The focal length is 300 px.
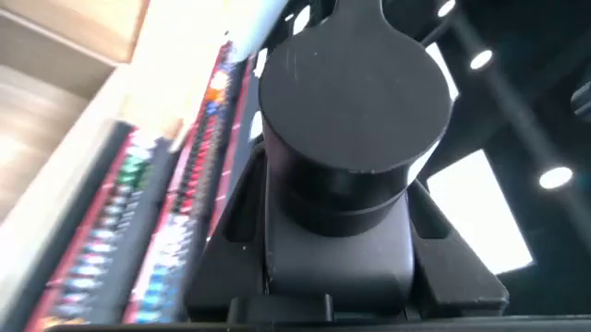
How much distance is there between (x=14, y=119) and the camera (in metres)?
0.650

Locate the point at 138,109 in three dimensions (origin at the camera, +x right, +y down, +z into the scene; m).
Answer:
(-0.420, -0.149, 0.806)

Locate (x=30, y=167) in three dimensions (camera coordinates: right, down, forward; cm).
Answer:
(-55.2, 0.6, 62.1)

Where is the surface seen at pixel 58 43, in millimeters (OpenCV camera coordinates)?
(-518, -264, 653)

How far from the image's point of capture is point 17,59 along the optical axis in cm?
66.9

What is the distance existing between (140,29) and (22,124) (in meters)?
0.335

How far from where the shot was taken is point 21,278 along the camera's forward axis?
50.2 centimetres

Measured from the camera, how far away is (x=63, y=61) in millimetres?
678

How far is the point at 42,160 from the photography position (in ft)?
2.104

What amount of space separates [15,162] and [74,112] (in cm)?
17.6

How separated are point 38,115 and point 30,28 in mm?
186

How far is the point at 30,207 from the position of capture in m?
0.443

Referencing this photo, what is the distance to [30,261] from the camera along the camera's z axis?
51.7 centimetres

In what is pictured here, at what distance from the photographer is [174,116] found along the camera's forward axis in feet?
2.749

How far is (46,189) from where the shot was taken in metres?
0.470
